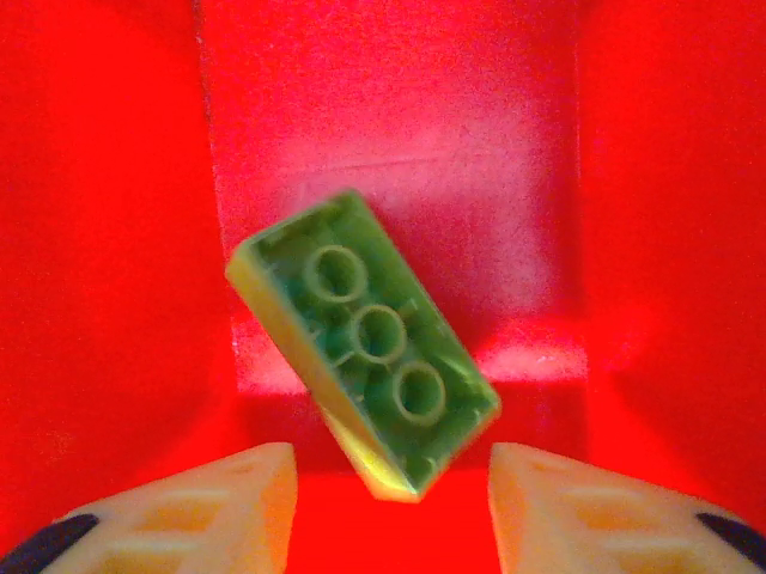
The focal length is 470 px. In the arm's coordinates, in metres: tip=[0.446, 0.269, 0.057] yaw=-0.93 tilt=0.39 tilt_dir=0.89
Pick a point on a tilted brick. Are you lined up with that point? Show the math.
Tilted brick: pixel (365, 358)
Going straight down, the gripper lands at: (395, 446)
Gap right in the image ≈ -0.006 m
Gap up in the image ≈ 0.019 m
Image right, in the arm's axes = (cos(yaw), sin(yaw)) = (cos(-0.93), sin(-0.93)) = (0.598, -0.802)
Image up, in the arm's axes = (-sin(yaw), cos(yaw)) = (0.802, 0.598)
Move = gap right * image right + gap up * image up = -0.006 * (0.598, -0.802) + 0.019 * (0.802, 0.598) = (0.012, 0.016) m
New position = tip + move = (0.446, 0.269) + (0.012, 0.016) = (0.458, 0.285) m
Distance to move = sqrt(0.012^2 + 0.016^2) = 0.02000 m
Lined up (within 0.02 m)? 0.02000 >= 0.02, so no
